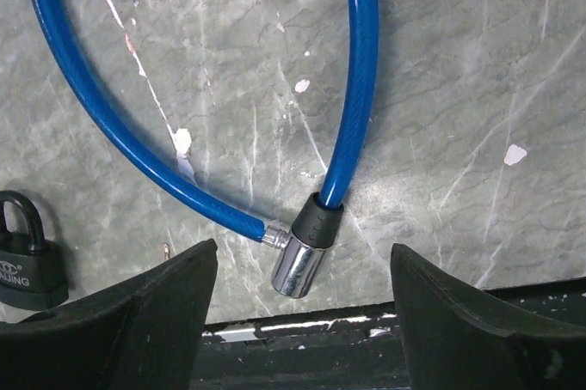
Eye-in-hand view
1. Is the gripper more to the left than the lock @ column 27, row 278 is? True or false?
false
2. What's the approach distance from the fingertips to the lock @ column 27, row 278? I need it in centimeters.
Roughly 4.7 centimeters ahead of the tips.
